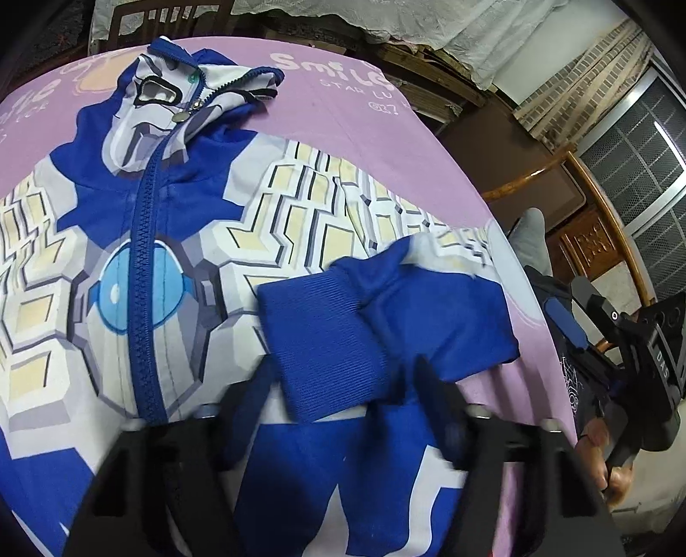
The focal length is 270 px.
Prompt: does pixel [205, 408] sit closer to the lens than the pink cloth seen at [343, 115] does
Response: Yep

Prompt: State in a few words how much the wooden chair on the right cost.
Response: Can't tell from the photo.

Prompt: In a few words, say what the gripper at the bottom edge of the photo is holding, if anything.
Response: Nothing, its jaws are open.

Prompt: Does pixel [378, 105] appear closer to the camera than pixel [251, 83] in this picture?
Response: Nope

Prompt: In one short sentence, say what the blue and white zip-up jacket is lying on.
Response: The jacket is lying on a pink cloth with white lettering.

